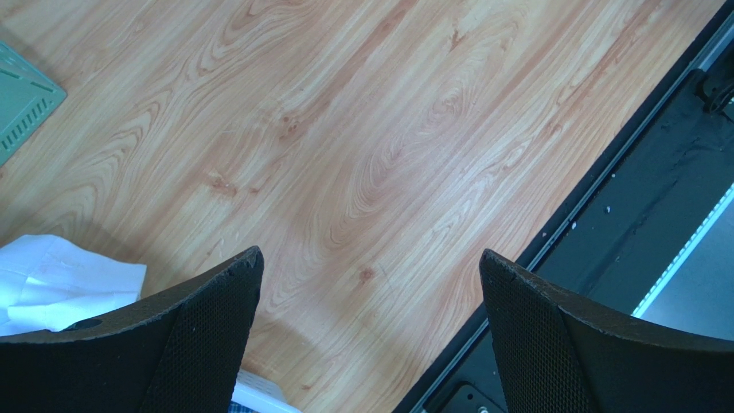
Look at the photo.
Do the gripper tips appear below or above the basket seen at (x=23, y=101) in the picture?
below
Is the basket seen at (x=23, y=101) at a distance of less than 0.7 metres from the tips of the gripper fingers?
yes
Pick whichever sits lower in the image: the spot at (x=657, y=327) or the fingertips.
the spot at (x=657, y=327)
